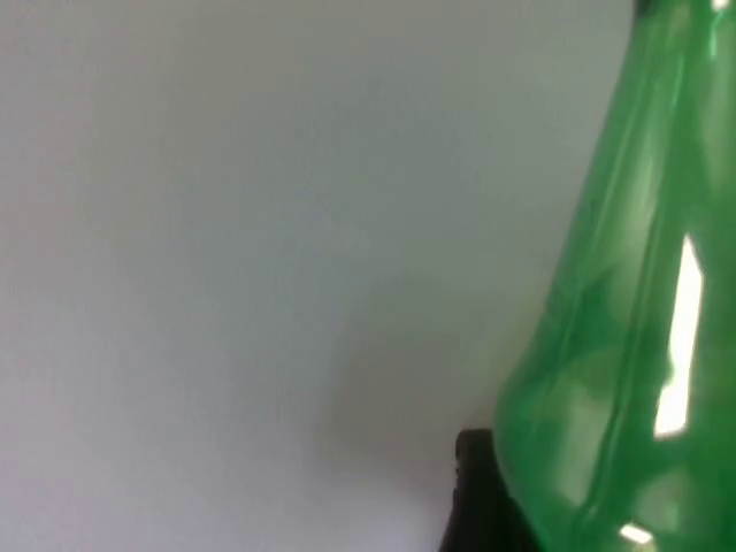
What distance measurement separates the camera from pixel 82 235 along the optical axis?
105 mm

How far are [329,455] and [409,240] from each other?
38 millimetres

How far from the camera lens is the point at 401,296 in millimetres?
110

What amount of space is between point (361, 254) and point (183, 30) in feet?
0.133

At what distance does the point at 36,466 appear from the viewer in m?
0.114

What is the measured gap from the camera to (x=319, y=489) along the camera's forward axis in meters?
0.118

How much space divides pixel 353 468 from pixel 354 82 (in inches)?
2.43

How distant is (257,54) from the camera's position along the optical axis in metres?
0.100

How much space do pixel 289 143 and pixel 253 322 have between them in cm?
2.8

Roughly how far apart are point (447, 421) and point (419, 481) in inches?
0.46

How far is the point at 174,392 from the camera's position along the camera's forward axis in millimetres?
112

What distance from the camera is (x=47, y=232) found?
105 mm

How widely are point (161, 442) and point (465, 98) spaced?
0.235 feet

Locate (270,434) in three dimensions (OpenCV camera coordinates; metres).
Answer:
(-0.017, 0.024, 0.115)

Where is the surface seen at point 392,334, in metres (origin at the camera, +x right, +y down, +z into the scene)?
(0.003, 0.007, 0.112)

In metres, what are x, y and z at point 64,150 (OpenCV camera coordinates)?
(-0.044, -0.020, 0.102)

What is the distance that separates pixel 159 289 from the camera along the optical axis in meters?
0.108

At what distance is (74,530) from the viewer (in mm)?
117
